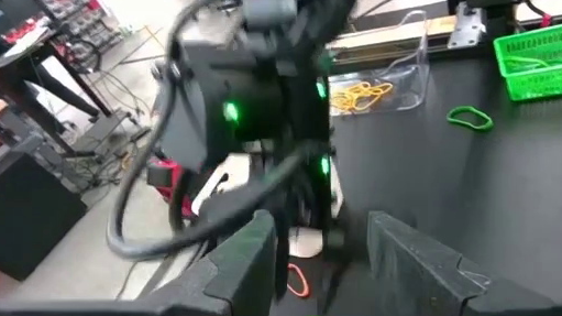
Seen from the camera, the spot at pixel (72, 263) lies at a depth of 2180 mm.
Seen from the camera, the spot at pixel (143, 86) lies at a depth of 3987 mm.
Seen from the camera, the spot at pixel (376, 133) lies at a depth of 610 mm.
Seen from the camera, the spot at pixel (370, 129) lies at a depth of 626 mm.
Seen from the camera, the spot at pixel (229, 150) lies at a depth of 224 mm.
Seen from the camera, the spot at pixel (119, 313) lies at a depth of 36 mm.
